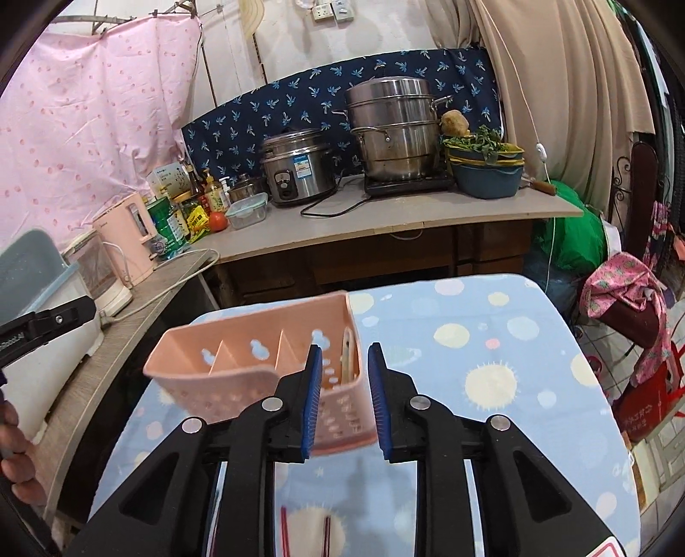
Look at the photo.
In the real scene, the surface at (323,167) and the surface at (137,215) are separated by 63.5 cm, point to point.
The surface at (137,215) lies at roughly 59.0 cm from the camera.
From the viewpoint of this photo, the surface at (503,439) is 5.6 cm away.
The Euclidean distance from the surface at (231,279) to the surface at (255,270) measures 10.5 cm.
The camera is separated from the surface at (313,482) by 20.3 cm.
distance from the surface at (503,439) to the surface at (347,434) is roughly 19.1 cm
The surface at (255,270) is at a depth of 81.7 cm.
